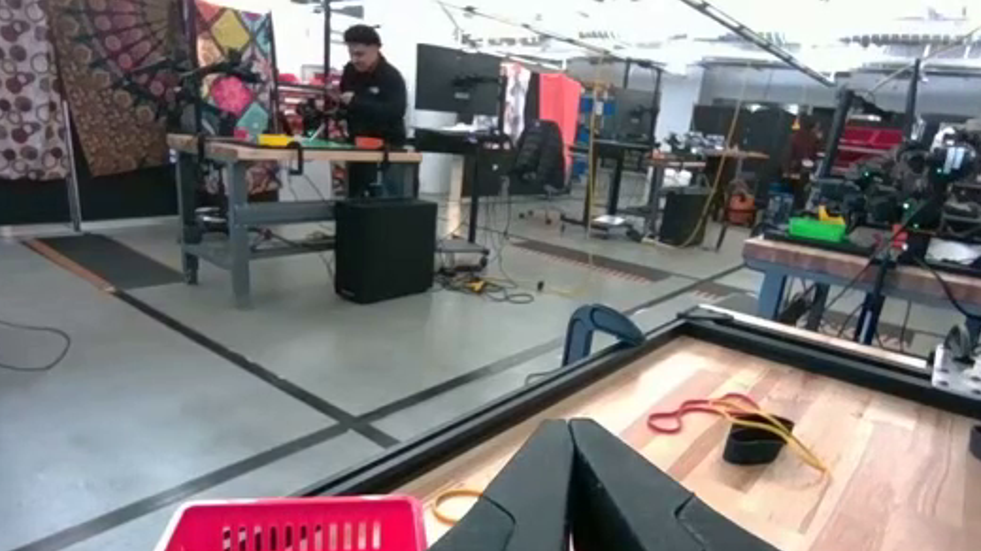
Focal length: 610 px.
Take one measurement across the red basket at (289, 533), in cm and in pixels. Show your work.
Real span: about 11.3 cm
Edges: (162, 537), (426, 531)
Apparent span = sqrt((426 - 162)^2 + (537 - 531)^2) = 264 px
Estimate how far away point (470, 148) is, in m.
4.270
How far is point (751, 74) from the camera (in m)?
4.818
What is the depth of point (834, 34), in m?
4.067
